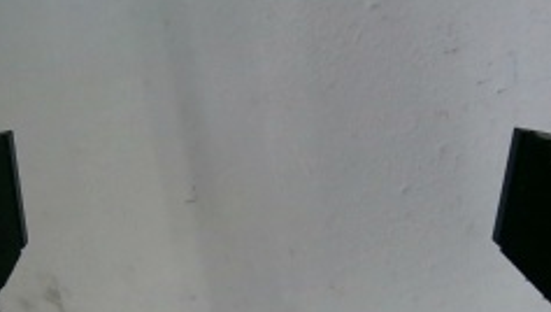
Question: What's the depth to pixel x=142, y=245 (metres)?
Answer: The depth is 0.229 m.

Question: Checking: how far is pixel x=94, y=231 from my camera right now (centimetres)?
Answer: About 22.3 cm from the camera.

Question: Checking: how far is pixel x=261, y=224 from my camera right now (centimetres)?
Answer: 23.7 cm, roughly.

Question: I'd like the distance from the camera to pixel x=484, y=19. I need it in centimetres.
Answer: Maybe 22.6 cm.

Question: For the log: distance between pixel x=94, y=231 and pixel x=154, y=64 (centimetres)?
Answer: My estimate is 8.1 cm.

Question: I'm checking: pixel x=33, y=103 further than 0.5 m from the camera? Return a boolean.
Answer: False

